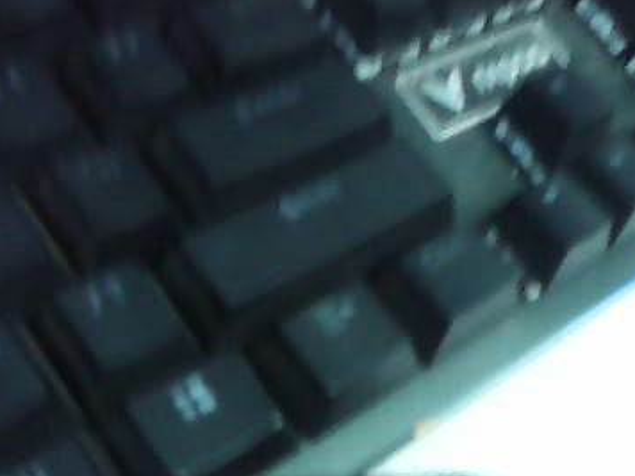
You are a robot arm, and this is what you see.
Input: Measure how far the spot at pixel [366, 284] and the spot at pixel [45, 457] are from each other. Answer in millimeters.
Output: Approx. 51 mm.
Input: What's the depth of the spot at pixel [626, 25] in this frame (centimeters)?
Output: Approx. 17.4 cm.
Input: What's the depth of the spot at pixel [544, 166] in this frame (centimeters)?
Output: Approx. 15.2 cm.
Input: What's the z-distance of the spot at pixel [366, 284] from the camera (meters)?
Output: Approx. 0.125 m.
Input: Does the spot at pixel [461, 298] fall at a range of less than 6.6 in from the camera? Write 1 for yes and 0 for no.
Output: 1
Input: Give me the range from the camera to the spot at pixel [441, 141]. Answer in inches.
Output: Approx. 6.1 in.
